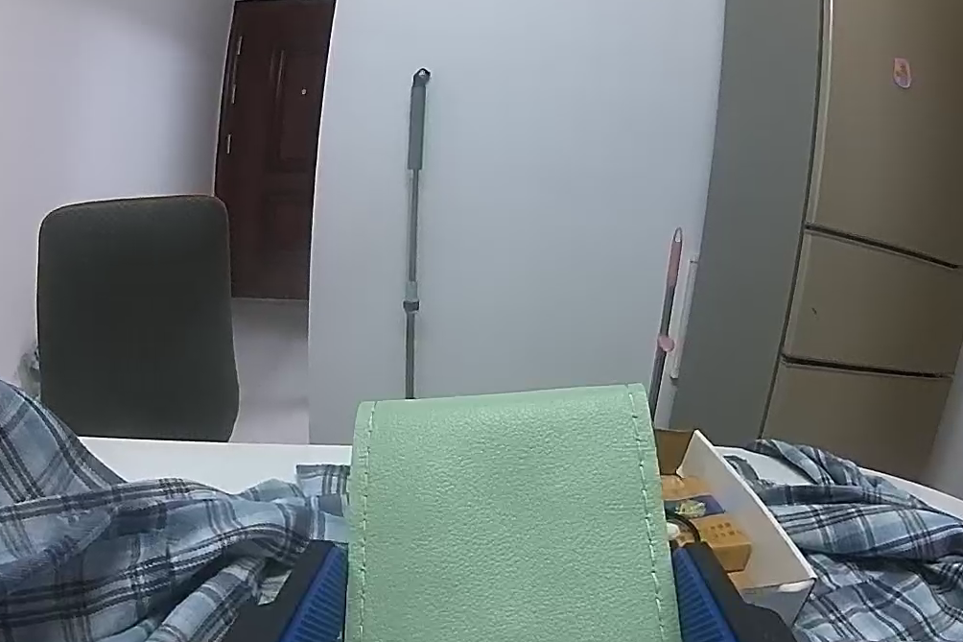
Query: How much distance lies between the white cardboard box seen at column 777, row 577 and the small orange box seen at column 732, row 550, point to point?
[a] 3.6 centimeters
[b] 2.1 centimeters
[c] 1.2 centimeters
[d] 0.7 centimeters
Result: [a]
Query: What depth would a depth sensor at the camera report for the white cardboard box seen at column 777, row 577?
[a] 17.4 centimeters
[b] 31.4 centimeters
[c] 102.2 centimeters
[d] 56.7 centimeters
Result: [b]
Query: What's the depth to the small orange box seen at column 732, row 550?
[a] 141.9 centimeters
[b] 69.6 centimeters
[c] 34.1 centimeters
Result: [c]
